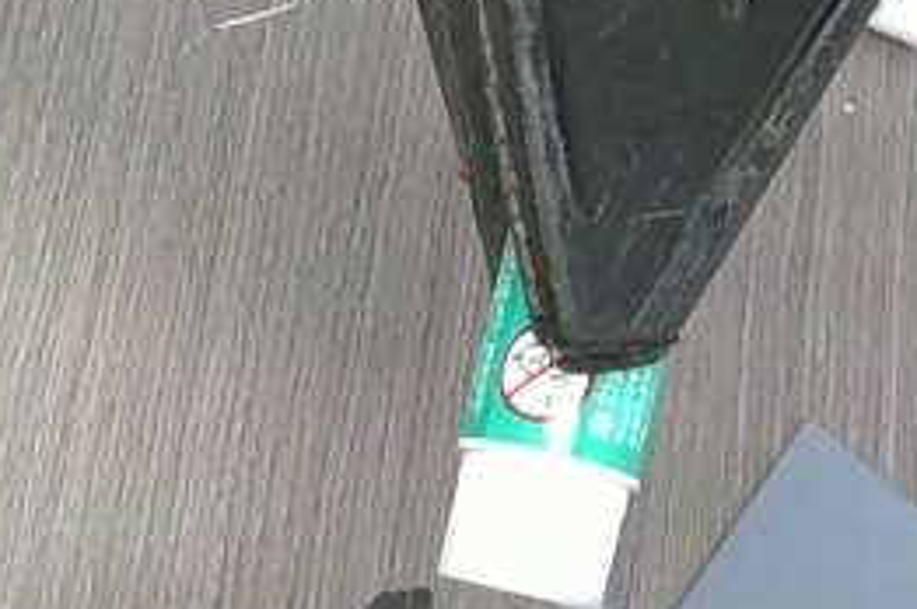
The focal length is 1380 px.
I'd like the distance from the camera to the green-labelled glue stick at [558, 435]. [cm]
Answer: 14 centimetres.
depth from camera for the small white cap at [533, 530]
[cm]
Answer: Depth: 14 centimetres.
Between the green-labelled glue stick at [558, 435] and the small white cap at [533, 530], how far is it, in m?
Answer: ~0.01 metres
